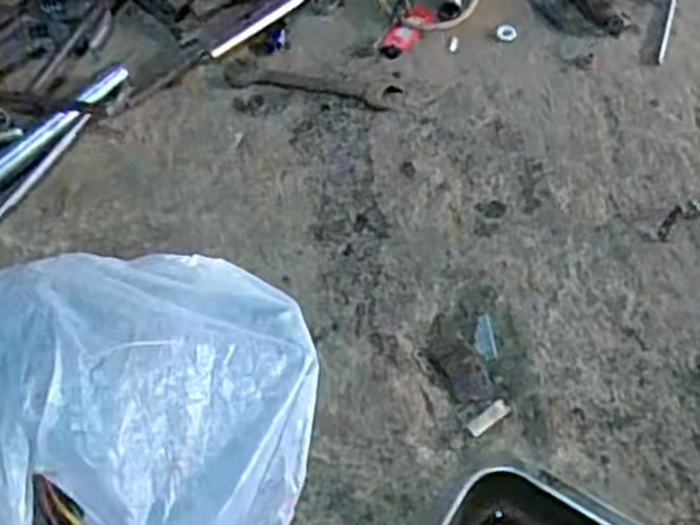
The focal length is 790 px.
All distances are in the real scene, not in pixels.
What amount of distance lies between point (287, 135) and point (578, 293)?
278mm

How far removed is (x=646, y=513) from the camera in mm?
510

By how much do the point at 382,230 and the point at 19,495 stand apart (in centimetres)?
32.1

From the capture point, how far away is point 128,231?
0.652 m

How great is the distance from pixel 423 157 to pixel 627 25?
0.238 metres

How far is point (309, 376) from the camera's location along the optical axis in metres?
0.526

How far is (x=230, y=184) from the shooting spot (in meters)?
0.669

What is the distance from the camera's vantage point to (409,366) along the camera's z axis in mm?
580

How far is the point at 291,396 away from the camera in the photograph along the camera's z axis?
1.693 feet

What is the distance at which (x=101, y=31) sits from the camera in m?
0.760

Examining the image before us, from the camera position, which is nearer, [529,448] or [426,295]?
[529,448]

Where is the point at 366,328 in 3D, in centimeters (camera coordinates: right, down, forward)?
(1.2, 5.0, 59.5)

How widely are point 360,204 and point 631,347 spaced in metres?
0.238

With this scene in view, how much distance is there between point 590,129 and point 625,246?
11.8 centimetres

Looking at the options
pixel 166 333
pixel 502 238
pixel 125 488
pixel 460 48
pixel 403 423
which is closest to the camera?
pixel 125 488

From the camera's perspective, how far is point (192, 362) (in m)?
0.488

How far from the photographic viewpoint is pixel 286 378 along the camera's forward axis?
1.690 ft

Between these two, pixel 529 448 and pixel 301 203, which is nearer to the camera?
pixel 529 448

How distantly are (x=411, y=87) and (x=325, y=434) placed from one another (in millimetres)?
323

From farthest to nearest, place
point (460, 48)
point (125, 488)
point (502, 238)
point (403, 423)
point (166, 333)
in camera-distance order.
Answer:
point (460, 48), point (502, 238), point (403, 423), point (166, 333), point (125, 488)

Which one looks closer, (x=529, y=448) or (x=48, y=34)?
(x=529, y=448)

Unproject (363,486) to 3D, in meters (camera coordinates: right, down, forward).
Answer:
(0.009, 0.151, 0.535)

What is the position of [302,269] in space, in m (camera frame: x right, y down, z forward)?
(-0.037, 0.006, 0.620)
